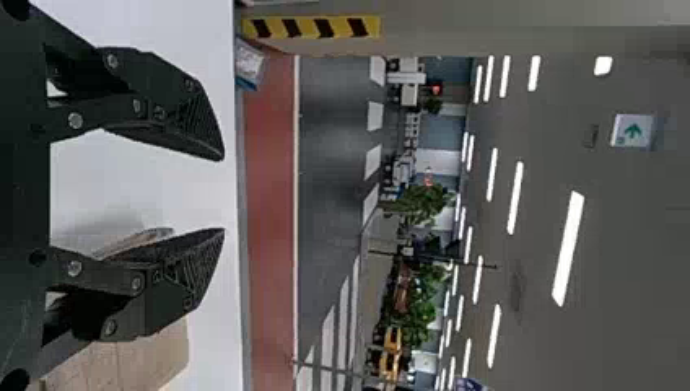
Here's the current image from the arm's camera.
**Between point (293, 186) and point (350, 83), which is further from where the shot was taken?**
point (350, 83)

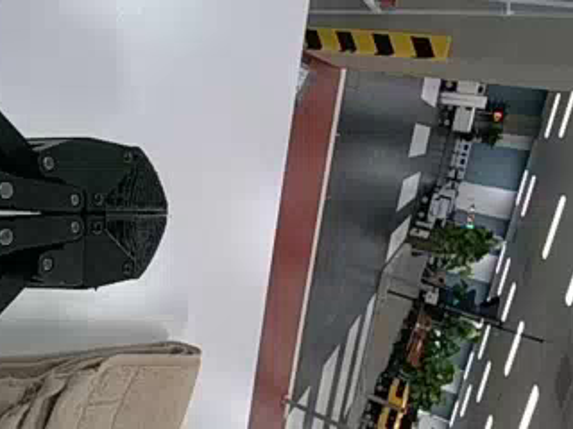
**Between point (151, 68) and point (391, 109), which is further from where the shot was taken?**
point (391, 109)

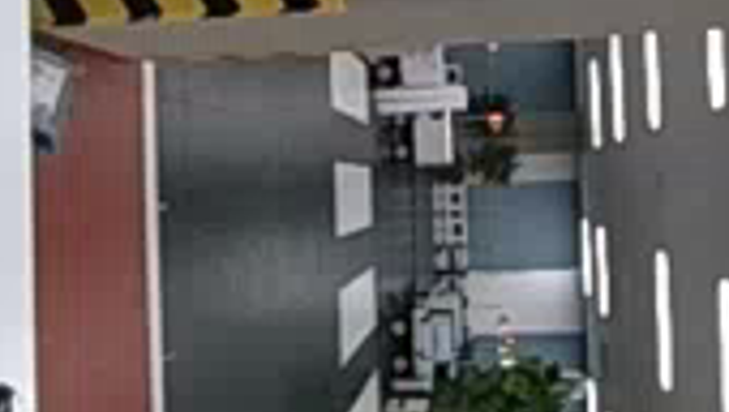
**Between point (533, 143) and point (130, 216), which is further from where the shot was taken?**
point (533, 143)

